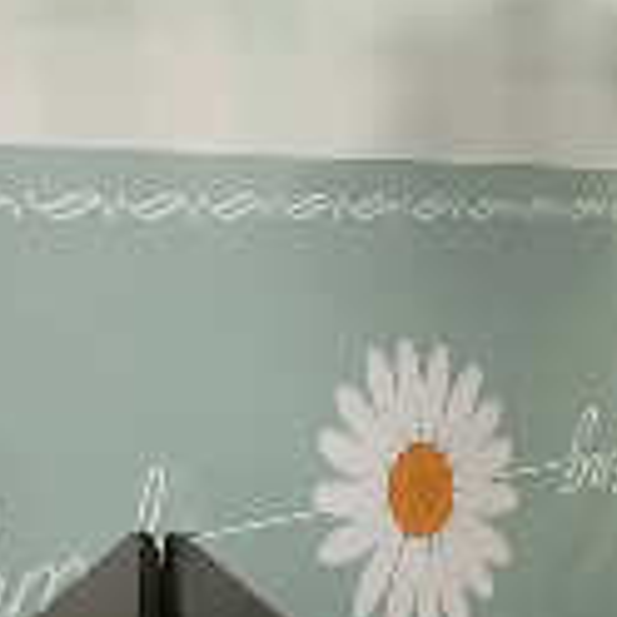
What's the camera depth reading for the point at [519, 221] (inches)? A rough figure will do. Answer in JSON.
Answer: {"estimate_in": 21}
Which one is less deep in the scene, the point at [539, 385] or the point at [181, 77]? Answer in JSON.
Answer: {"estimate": "point at [181, 77]"}
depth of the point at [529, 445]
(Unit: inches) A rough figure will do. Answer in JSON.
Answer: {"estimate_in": 21}
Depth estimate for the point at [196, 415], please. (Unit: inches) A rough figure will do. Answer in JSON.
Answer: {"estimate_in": 16}
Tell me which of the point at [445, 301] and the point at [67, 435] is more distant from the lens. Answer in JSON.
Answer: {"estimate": "point at [445, 301]"}
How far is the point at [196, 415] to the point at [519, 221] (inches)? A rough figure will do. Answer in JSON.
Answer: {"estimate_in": 8}
